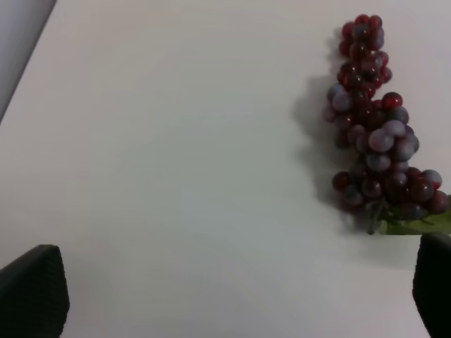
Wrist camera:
Could you tell me how far to the left or right the green leaf is from the fingers (inches)? 6.3 inches right
